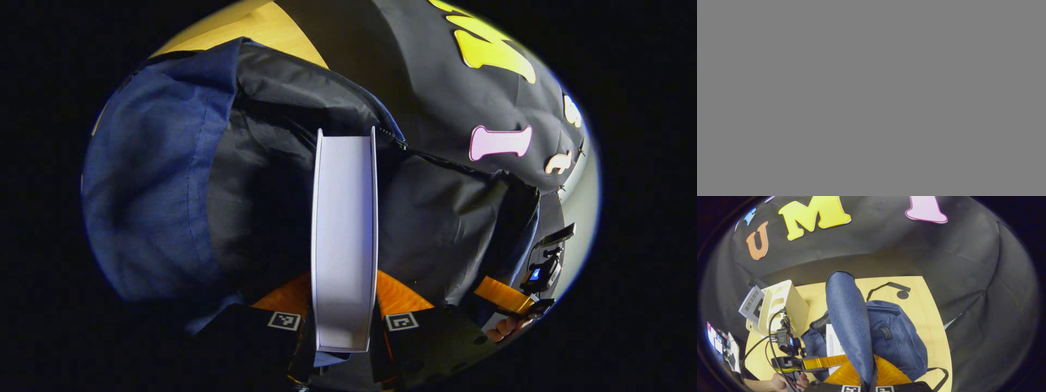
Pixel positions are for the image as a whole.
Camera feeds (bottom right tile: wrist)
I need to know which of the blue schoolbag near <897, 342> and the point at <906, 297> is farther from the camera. The point at <906, 297> is further away.
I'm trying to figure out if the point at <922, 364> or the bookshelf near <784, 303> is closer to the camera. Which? Going with the point at <922, 364>.
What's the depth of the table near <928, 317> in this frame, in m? Somewhere near 0.43 metres.
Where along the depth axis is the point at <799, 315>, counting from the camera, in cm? Depth: 42 centimetres.
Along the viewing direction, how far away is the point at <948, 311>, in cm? Approximately 73 centimetres.
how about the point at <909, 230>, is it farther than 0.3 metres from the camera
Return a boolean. true
